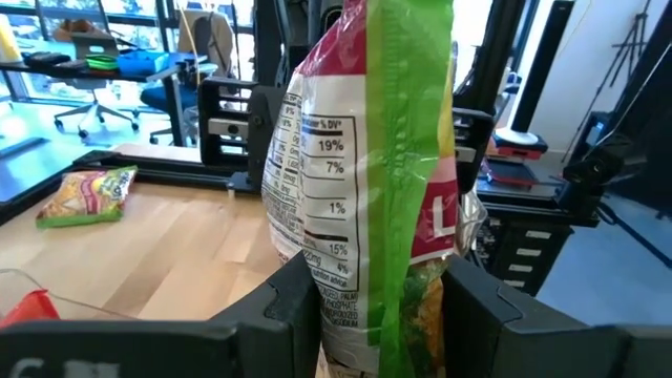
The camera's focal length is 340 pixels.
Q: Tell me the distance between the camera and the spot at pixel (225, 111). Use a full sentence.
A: The spot at pixel (225, 111) appears at a camera distance of 0.22 metres.
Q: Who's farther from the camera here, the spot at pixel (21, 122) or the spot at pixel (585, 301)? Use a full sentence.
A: When the spot at pixel (21, 122) and the spot at pixel (585, 301) are compared by camera distance, the farther is the spot at pixel (21, 122).
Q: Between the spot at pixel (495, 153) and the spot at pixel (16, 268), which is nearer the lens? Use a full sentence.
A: Weighing the spot at pixel (16, 268) against the spot at pixel (495, 153) for camera distance, the nearer is the spot at pixel (16, 268).
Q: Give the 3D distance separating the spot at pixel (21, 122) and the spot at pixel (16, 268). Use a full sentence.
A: Measured in 3D, the distance from the spot at pixel (21, 122) to the spot at pixel (16, 268) is 3.62 metres.
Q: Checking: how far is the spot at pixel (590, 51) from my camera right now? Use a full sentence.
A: Relative to the camera, the spot at pixel (590, 51) sits at a depth of 2.81 metres.
